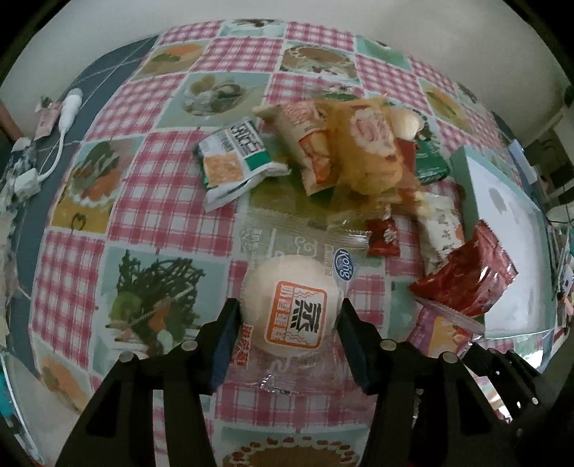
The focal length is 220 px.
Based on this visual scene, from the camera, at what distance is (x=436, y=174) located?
0.580 feet

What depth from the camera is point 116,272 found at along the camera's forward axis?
0.146 metres

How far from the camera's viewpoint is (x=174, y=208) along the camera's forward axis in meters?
0.165

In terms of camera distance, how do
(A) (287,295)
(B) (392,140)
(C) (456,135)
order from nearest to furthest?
(A) (287,295) → (B) (392,140) → (C) (456,135)

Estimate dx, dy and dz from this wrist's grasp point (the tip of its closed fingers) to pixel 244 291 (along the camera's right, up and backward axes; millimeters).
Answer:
(-20, 13, 26)

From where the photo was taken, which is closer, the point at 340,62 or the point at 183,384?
the point at 183,384

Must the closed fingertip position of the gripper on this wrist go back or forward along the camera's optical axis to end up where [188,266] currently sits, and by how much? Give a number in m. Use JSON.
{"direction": "forward", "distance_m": 0.024}

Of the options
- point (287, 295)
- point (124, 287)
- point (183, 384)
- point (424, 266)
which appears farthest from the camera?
point (424, 266)

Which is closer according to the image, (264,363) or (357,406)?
(264,363)

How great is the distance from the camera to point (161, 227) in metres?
0.160

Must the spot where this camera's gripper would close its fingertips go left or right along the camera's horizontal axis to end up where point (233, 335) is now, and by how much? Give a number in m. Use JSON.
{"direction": "left", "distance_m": 0.025}

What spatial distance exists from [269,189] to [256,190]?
11 mm

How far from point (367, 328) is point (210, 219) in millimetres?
136

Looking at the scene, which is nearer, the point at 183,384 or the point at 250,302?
the point at 183,384

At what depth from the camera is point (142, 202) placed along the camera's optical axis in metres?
0.164

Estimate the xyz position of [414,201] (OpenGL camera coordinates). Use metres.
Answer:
(0.099, 0.035, -0.147)

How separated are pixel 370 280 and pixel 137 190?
0.219 metres

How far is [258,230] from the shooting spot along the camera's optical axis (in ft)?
0.381

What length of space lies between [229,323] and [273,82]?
0.883 feet

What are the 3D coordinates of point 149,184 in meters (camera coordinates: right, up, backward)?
(-0.125, 0.057, -0.169)

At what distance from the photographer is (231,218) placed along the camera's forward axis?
0.168m

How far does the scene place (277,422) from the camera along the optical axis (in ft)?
0.407

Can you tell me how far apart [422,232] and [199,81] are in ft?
1.031

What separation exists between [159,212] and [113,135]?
0.492 ft

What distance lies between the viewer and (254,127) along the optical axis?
16.3 centimetres

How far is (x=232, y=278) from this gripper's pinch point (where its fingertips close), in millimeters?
48

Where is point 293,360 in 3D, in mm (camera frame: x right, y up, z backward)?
(4, -59, -104)
